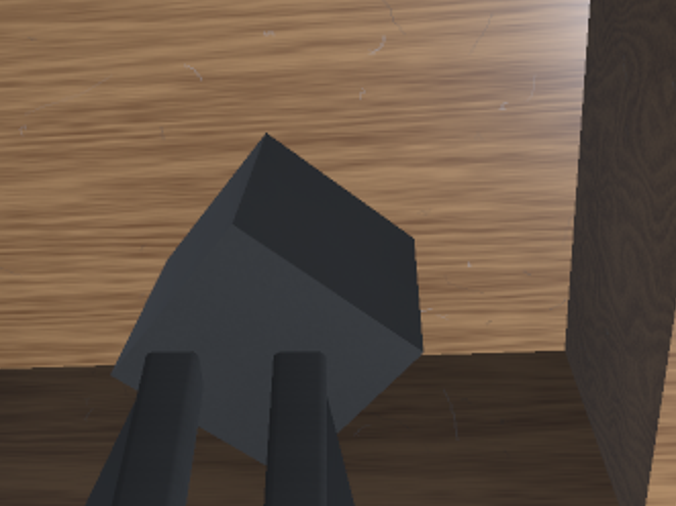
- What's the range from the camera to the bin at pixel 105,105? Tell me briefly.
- 14cm from the camera.
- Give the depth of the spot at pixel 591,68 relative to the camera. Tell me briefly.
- Roughly 13cm from the viewpoint.
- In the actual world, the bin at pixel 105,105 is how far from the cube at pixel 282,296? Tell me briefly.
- roughly 6cm
